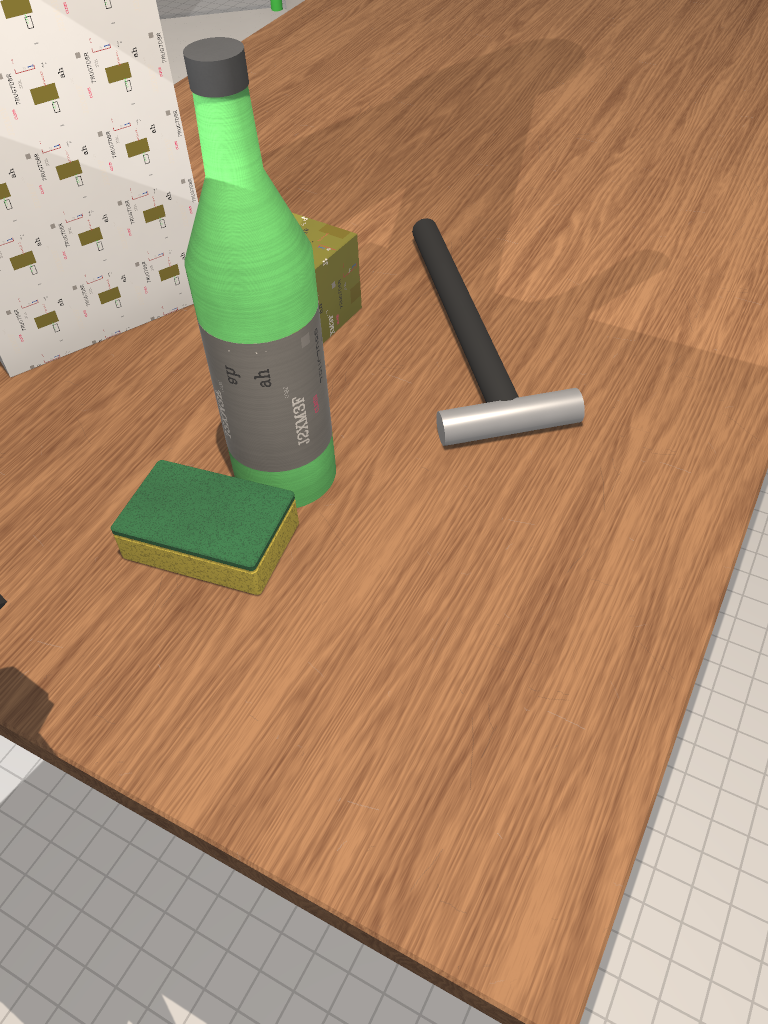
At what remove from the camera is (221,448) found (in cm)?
67.0

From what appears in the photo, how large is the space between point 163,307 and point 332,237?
0.17 metres

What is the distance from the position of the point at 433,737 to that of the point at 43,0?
54.5 cm

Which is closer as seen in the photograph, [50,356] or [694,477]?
[694,477]

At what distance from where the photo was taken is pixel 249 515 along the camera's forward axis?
579mm

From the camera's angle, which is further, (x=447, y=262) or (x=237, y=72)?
(x=447, y=262)

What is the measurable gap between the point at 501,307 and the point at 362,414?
0.18 m

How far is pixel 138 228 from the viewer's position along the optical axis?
719 millimetres

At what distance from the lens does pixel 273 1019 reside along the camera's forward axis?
1.08 metres

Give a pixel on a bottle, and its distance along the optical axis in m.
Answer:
[255,292], 0.487 m

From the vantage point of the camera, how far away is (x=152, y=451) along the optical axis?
671mm

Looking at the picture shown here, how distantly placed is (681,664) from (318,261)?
416 millimetres

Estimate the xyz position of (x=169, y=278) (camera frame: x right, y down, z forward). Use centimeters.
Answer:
(-19.0, -20.7, 76.5)

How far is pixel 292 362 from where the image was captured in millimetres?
532

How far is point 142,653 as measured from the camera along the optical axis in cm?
55.0

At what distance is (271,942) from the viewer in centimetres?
113.5

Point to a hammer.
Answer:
(485, 363)

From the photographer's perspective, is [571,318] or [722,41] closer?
[571,318]

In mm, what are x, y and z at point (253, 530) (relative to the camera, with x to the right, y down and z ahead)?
(-86, 12, 571)
